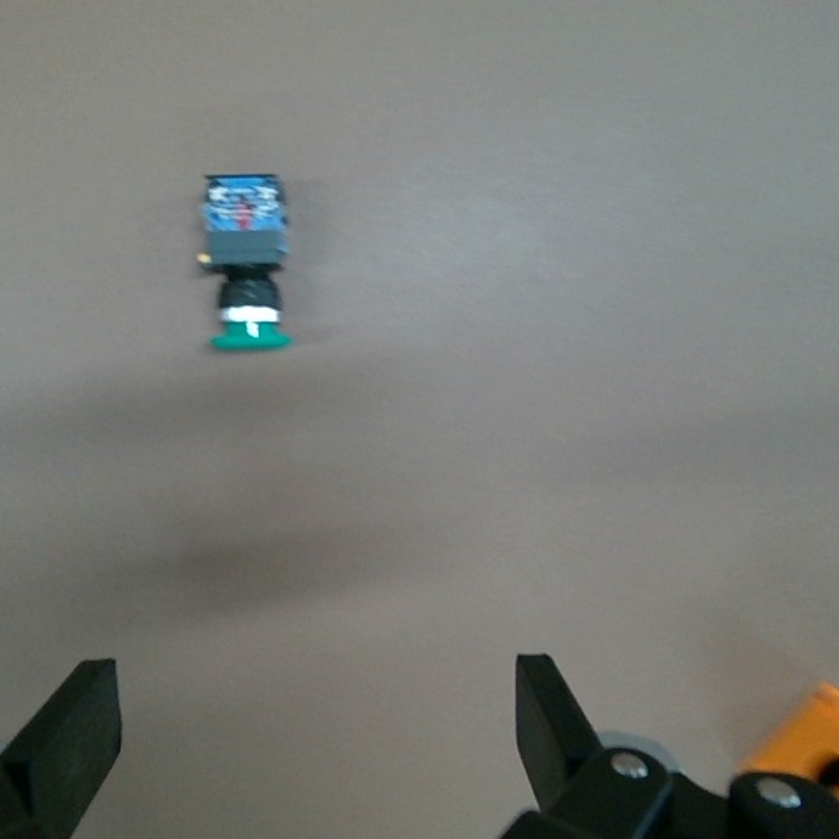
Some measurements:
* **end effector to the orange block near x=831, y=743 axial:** 6.5 in
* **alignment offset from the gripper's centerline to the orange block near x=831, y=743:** right: 10.0 in, down: 4.9 in
